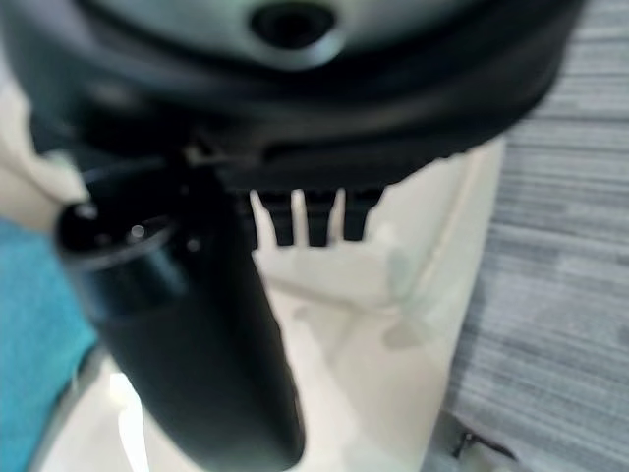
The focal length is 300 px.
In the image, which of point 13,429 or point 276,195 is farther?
point 13,429

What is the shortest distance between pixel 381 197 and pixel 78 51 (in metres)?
0.101

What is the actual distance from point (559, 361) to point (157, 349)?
71.7 cm

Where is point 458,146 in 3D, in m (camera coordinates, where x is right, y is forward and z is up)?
(0.030, 0.061, 0.021)

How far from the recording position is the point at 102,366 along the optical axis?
347mm

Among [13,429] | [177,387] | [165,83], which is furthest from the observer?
[13,429]

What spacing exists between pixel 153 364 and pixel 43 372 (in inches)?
14.58

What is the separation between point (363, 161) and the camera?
6.4 cm

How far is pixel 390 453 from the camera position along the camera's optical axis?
0.735 feet

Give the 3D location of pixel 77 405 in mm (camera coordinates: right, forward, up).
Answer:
(-277, 346, -186)

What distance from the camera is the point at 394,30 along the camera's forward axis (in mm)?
44

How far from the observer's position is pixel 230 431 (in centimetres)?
8.3

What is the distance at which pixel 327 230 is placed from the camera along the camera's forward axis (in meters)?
0.152

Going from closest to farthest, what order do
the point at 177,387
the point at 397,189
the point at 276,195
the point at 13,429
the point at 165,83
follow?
the point at 165,83, the point at 177,387, the point at 276,195, the point at 397,189, the point at 13,429

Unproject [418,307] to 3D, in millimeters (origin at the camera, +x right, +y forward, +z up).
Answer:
(83, 236, -48)

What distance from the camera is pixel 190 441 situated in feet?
0.267

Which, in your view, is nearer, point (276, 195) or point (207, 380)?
point (207, 380)

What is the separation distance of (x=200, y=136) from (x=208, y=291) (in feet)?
0.106

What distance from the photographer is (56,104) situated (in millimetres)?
48

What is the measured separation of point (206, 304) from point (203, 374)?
19mm

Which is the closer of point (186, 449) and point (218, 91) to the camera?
point (218, 91)

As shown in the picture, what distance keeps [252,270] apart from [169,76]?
1.86 inches

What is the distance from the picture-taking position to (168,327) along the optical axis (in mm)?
64
